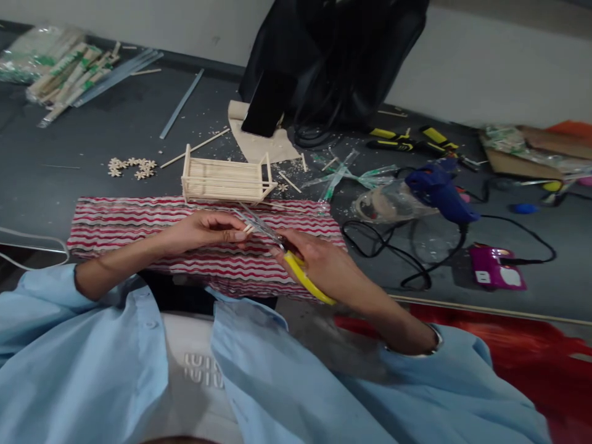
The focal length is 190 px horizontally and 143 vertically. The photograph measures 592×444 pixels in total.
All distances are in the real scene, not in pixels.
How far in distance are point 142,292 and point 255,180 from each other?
0.952 ft

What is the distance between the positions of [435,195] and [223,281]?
344 mm

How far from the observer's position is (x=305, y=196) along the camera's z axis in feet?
1.376

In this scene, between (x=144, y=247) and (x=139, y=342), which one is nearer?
(x=139, y=342)

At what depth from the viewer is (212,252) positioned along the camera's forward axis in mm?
286

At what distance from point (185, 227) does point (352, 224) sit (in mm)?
326

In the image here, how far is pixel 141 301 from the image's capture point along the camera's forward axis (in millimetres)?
198

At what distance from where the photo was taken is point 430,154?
0.646 meters

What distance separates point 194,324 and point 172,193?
26.1 centimetres

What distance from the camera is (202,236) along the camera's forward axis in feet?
0.750

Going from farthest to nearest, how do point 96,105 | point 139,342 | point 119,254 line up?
point 96,105 > point 119,254 > point 139,342

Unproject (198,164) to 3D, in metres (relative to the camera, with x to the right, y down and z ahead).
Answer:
(-0.159, -0.129, 0.294)

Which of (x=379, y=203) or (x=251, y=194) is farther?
(x=379, y=203)

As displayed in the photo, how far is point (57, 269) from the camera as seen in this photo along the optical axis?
16.1cm

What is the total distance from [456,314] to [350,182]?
742 millimetres

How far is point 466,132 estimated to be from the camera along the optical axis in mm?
756

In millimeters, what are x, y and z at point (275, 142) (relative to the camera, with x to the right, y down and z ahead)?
(-45, -225, 430)

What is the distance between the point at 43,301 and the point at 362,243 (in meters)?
0.502

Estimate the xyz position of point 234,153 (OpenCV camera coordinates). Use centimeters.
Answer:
(-12.1, -18.7, 38.1)

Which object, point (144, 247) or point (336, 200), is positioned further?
point (336, 200)

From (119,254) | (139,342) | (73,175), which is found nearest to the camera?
(139,342)

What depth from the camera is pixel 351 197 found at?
473 millimetres

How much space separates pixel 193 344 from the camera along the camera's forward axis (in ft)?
0.564
